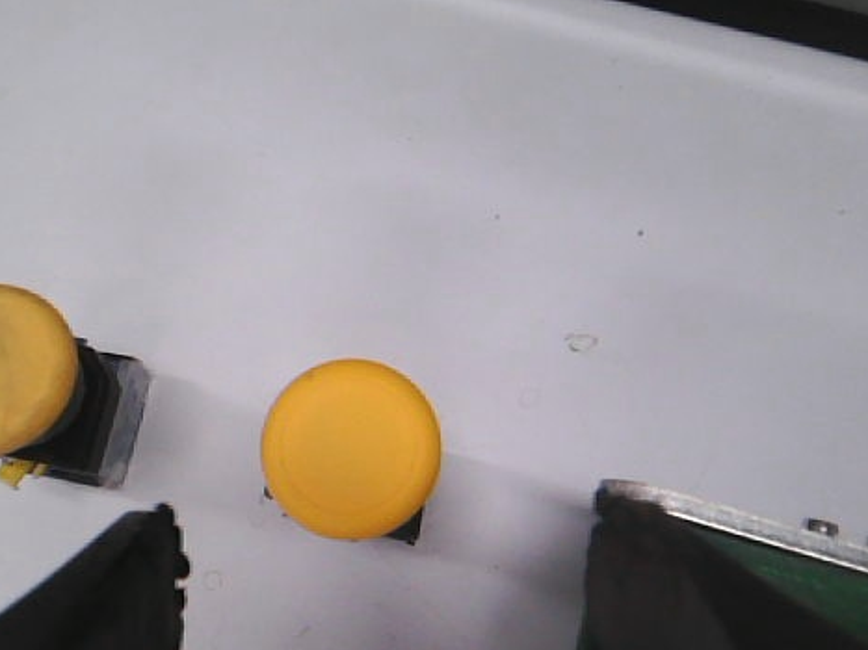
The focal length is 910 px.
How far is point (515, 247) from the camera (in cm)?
28.1
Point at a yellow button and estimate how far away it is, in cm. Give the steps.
Position in the image: (350, 439)
Edges: (351, 359), (351, 537)
Apparent span = 537 − 359 = 178 px
Actual span ≈ 3.8 cm
Distance from the camera = focal length × actual span / apparent span = 910 × 3.8 / 178 = 19.4 cm
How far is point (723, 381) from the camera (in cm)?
26.9
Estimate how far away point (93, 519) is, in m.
0.26
